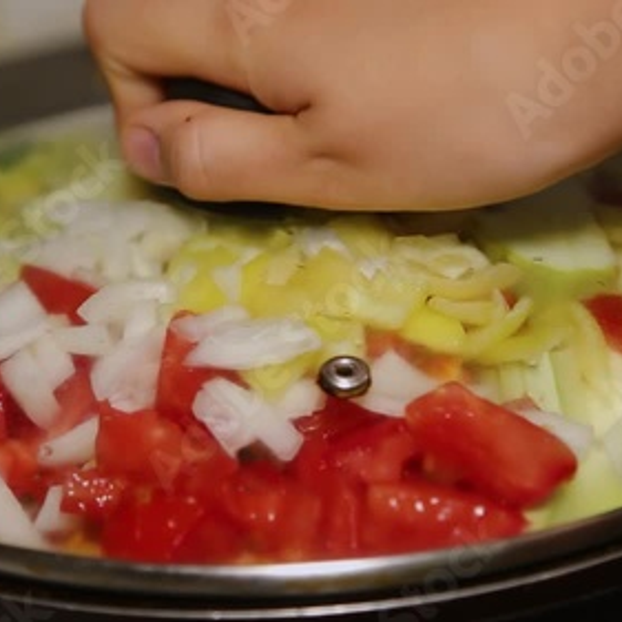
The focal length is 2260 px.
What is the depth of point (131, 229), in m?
0.621
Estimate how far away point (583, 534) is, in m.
0.506
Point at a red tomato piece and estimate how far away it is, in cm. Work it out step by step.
Position in the image: (490, 446)
Edge pixels: (410, 403), (561, 483)
Apparent size = √((561 - 410)² + (483 - 403)²) = 171 px
Actual size ≈ 4.0 cm
Depth = focal length × actual size / apparent size = 2260 × 4.0 / 171 = 52.9 cm
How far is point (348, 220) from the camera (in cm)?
60.5
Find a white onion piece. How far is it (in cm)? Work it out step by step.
Position in the image: (255, 344)
Edge pixels: (187, 357), (317, 335)
Apparent size = √((317 - 187)² + (357 - 335)²) = 132 px
Actual size ≈ 3.3 cm
Depth = focal length × actual size / apparent size = 2260 × 3.3 / 132 = 56.5 cm
